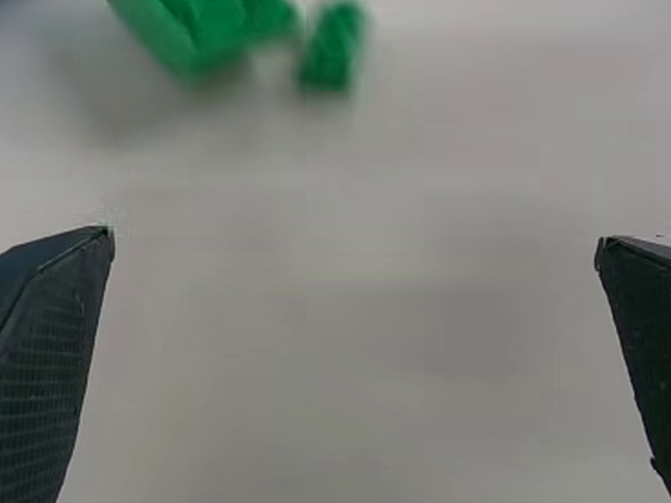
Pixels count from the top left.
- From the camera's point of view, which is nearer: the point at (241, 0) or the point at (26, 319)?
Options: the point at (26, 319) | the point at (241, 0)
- the point at (26, 319)
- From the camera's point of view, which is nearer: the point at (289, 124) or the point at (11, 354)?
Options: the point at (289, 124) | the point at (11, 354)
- the point at (11, 354)
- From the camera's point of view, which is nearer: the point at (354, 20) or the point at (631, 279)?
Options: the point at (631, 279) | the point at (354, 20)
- the point at (631, 279)
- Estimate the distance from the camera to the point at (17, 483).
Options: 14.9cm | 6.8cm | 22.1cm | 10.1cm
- 6.8cm
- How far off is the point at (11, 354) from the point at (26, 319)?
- 0.5cm
